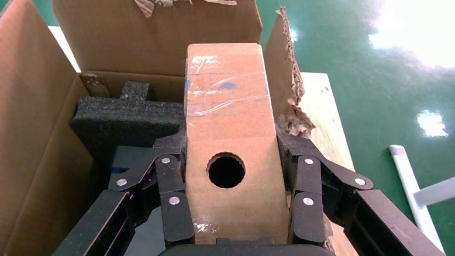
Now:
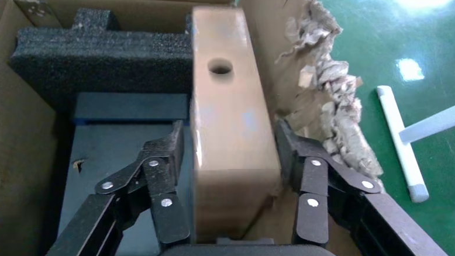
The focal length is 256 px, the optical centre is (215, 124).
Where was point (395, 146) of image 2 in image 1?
[411, 209]
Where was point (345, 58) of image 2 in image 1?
[358, 117]
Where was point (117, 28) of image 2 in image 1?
[154, 99]
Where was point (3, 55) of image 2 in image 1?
[68, 118]
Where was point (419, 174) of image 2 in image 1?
[438, 241]
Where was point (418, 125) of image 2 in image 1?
[434, 188]
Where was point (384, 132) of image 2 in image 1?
[398, 192]
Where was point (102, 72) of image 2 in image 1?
[138, 133]
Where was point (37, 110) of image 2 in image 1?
[82, 159]
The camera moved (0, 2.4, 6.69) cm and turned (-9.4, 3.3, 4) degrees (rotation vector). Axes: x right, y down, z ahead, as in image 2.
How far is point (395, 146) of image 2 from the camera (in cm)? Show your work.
Match in image 1: (411, 209)
Lens distortion: small
Without the rotation = (411, 209) rotated by (9.4, -3.3, -4) degrees = (386, 150)
Disparity in x = 386 - 395 = -9 px, too small to triangulate
Estimated depth ≈ 121.8 cm
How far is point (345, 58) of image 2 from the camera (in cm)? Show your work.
Match in image 1: (358, 117)
Lens distortion: small
Without the rotation = (358, 117) rotated by (9.4, -3.3, -4) degrees = (340, 66)
Disparity in y = 66 - 58 = 8 px, too small to triangulate
Estimated depth ≈ 138.6 cm
